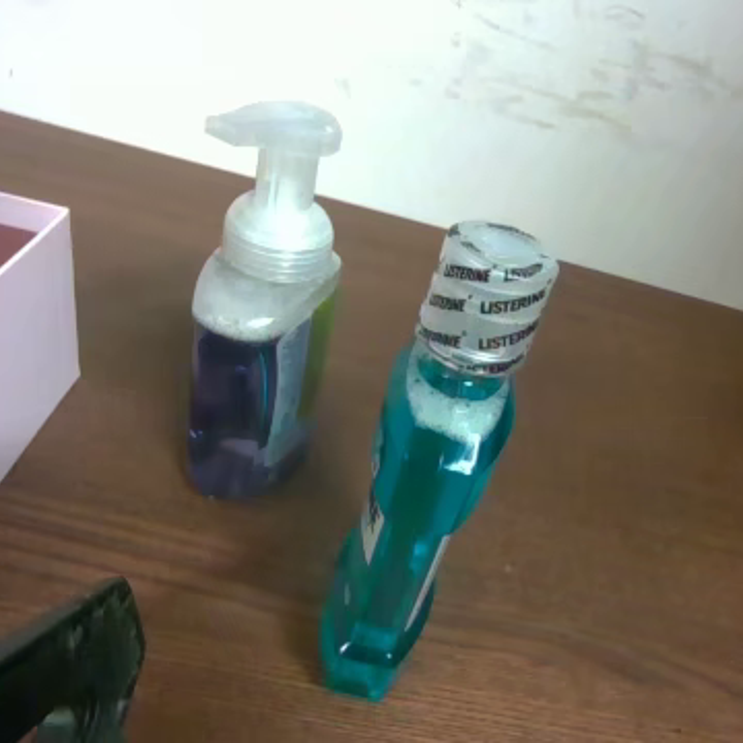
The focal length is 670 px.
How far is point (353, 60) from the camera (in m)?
0.536
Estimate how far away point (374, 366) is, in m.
0.421
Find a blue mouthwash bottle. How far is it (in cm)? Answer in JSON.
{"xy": [446, 422], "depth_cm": 18.4}
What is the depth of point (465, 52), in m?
0.533
